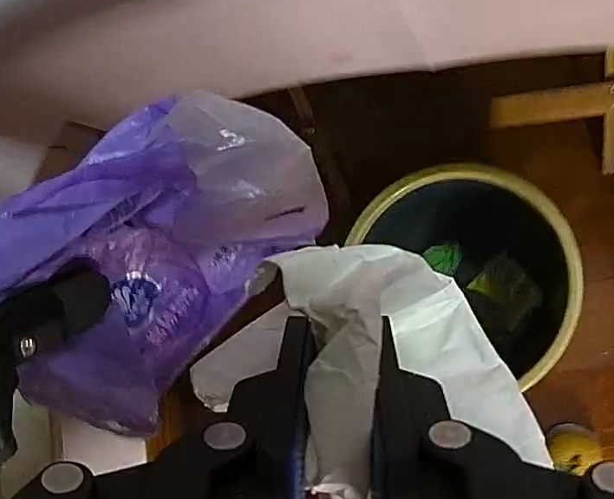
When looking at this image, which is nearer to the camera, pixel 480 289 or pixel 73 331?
pixel 73 331

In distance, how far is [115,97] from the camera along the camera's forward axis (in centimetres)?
25.6

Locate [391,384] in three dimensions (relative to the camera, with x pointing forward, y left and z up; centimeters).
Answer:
(9.6, -1.5, -2.5)

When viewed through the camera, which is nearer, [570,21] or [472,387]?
[472,387]

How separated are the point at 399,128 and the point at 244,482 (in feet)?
2.412

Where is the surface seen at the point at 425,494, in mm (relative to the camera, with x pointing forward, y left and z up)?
(73, -17, -37)

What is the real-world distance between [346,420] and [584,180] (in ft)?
2.254

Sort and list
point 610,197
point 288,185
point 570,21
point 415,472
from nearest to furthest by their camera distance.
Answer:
point 415,472
point 288,185
point 570,21
point 610,197

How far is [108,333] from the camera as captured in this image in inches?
6.39

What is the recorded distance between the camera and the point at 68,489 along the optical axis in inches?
2.70

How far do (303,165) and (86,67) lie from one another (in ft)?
0.470

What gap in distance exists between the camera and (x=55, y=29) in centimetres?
19.2

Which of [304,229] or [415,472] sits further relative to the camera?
[304,229]

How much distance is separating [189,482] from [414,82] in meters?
0.781

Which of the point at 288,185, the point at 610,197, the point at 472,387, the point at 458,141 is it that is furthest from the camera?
the point at 458,141

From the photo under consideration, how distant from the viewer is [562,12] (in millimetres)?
178

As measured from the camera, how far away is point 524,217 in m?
0.522

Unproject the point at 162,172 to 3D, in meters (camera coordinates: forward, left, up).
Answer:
(0.146, 0.041, 0.021)

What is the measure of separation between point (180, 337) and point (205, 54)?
124mm

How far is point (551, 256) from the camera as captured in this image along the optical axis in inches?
20.17

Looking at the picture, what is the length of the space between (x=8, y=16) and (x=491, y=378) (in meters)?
0.222

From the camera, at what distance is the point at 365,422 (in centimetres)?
9.9

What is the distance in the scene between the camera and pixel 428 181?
52.4 cm
